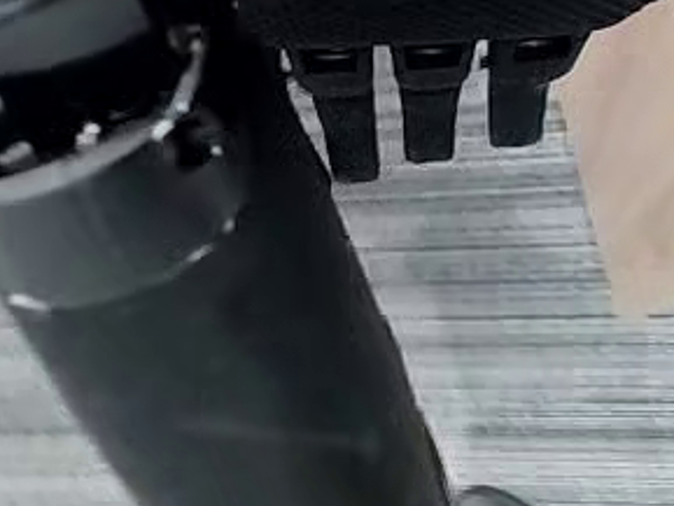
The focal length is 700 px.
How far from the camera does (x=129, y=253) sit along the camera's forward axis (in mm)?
66

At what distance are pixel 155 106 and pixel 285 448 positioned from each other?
0.141ft

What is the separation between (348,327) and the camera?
0.280 feet

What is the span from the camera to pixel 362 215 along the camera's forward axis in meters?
0.639

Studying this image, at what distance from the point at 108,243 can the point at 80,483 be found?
645 mm

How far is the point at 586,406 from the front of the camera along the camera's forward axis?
0.578 meters

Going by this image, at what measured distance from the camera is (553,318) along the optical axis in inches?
23.34

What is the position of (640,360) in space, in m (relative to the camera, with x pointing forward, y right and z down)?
(0.576, 0.247, 0.086)

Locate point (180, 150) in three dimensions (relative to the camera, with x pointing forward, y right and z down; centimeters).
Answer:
(6.3, -1.4, -0.9)

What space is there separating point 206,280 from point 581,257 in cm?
56.7

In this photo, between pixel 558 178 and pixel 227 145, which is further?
pixel 558 178

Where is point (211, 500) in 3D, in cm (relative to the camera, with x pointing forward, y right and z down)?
(8.7, -1.5, 3.0)

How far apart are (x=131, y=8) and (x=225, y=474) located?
0.175 ft

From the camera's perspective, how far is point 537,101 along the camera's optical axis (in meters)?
0.121

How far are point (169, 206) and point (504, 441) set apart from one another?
566 mm

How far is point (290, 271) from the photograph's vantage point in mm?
76

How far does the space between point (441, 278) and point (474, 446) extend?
0.465ft

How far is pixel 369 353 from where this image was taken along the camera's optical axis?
0.090 metres

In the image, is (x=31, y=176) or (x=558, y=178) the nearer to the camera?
(x=31, y=176)

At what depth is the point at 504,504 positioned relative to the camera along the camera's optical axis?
50.7 cm
